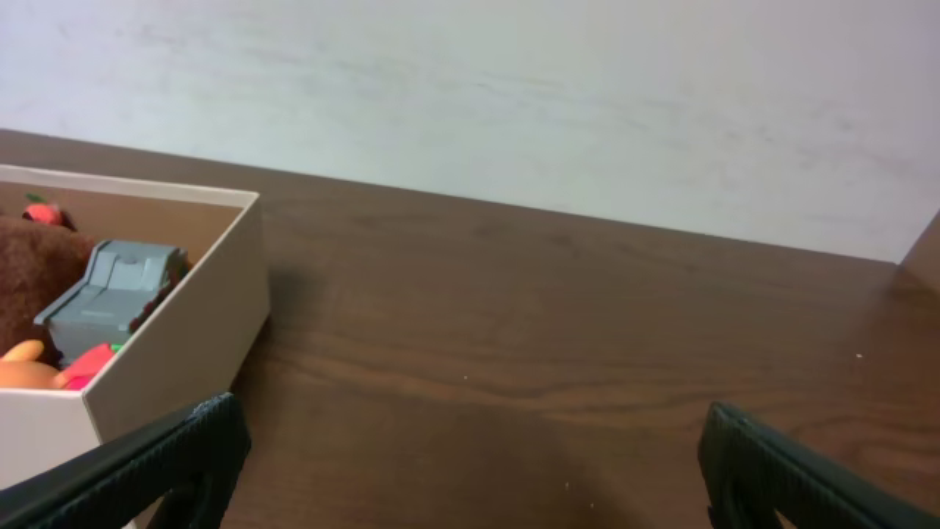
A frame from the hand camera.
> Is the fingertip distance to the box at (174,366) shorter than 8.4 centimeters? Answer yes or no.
no
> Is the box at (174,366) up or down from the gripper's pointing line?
down
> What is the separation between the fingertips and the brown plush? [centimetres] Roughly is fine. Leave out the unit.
31
